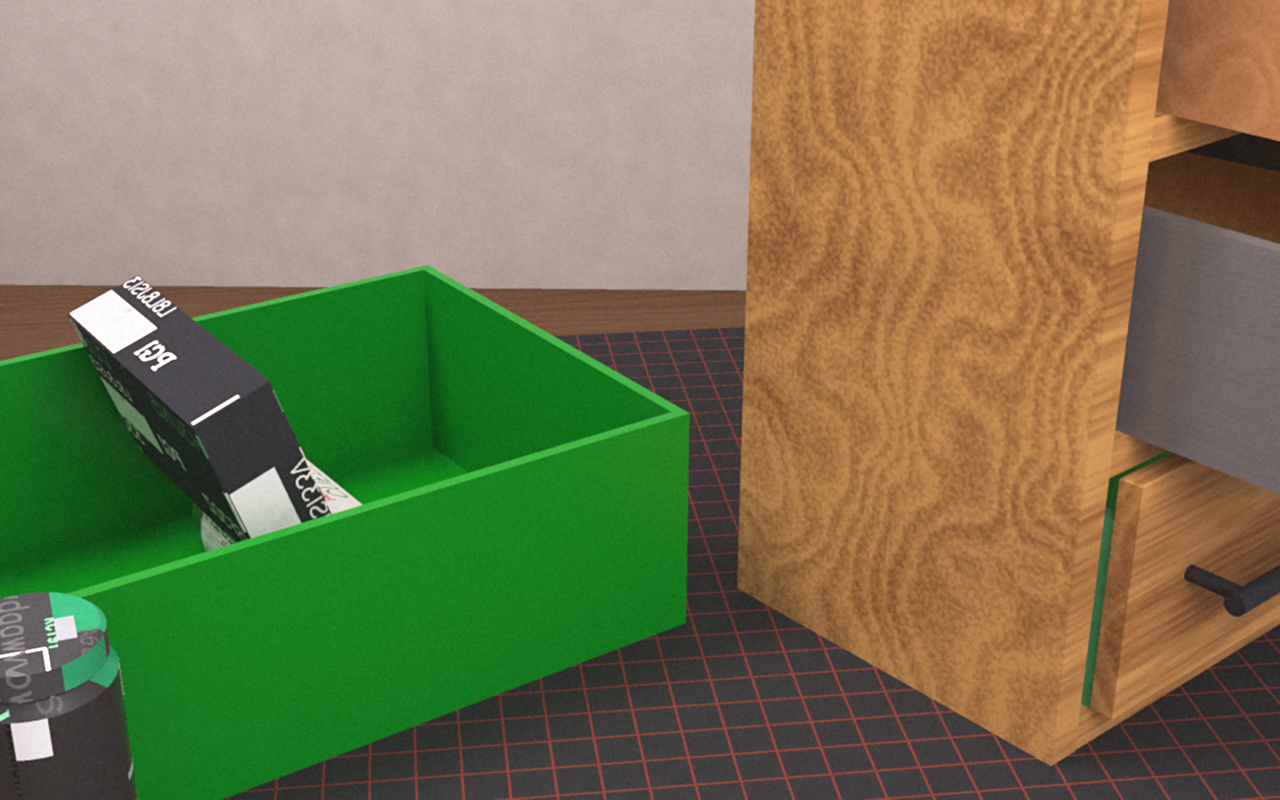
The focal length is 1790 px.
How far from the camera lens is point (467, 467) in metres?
1.080

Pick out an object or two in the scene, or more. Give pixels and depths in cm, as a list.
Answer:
- box [199, 412]: 80.8 cm

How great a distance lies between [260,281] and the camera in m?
3.188

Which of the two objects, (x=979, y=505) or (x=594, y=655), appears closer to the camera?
(x=979, y=505)

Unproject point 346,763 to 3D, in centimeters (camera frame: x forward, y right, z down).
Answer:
(81.7, -13.4, 16.6)

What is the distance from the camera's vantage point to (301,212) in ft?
10.280

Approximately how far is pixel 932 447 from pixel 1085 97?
7.38 inches

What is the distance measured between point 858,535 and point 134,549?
40.5 centimetres

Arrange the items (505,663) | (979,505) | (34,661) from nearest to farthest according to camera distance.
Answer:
(34,661)
(979,505)
(505,663)

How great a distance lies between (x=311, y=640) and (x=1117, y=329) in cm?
37.2

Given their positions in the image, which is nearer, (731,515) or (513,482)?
(513,482)

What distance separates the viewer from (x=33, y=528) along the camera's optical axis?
973 millimetres

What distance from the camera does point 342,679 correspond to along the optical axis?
809 mm

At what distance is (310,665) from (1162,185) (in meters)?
0.456

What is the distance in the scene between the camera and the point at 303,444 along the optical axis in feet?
3.466

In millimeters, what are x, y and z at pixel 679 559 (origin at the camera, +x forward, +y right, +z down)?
(911, 20, 81)

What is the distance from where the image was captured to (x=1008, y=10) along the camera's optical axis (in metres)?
0.722

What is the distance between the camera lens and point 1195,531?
0.812m
